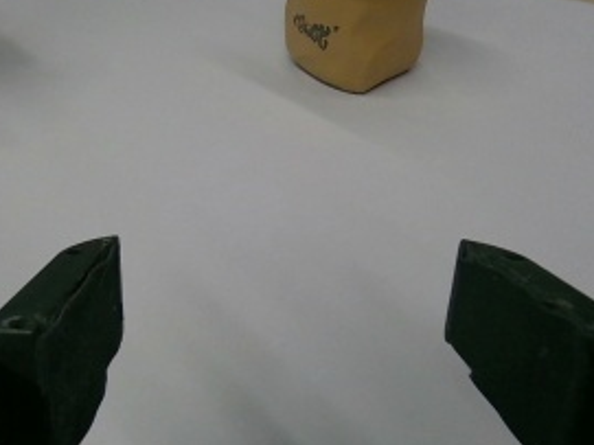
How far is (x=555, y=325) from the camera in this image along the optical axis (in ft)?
0.247

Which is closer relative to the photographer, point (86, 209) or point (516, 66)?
point (86, 209)

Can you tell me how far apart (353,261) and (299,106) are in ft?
0.392

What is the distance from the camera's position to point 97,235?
8.59 inches

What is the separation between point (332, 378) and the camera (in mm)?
169

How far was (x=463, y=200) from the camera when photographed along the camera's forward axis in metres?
0.227

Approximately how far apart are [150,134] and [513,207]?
0.192 metres

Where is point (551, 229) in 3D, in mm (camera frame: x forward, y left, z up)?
(214, -106, -3)

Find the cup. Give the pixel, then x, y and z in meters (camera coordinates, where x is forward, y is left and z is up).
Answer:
(356,27), at (0.262, -0.031, 0.104)

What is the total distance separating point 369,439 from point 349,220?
0.096 m

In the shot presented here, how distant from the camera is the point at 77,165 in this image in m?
0.255

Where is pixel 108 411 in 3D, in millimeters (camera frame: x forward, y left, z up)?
(160, 66, -67)

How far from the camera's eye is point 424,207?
0.224 metres

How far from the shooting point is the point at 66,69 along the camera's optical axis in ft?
1.087

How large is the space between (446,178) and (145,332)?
15.5 centimetres

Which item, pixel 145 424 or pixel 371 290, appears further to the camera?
pixel 371 290

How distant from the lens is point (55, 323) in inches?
2.53

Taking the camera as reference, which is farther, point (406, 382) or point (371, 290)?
point (371, 290)
